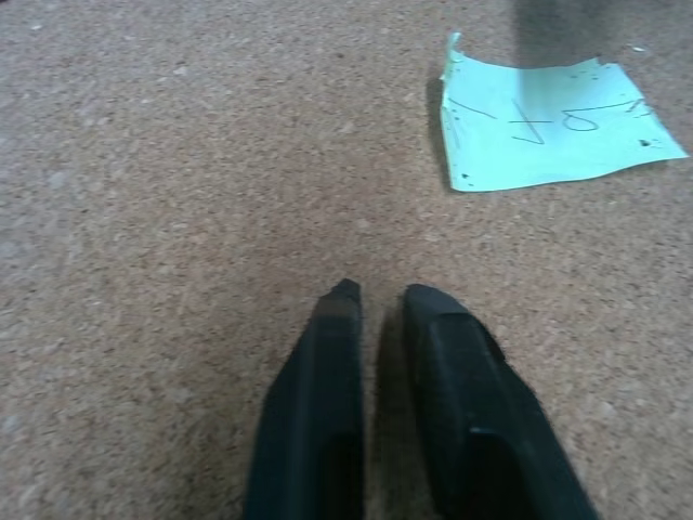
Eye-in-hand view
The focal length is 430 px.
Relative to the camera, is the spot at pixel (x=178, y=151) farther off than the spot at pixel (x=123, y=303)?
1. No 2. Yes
2
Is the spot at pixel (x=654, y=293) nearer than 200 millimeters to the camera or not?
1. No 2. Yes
2
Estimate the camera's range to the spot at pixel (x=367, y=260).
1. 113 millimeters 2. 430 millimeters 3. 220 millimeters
1
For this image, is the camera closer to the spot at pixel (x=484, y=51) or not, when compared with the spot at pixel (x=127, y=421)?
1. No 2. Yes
1
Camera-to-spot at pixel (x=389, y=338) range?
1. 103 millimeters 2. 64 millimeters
1
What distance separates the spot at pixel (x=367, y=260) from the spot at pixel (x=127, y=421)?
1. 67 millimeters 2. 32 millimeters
1
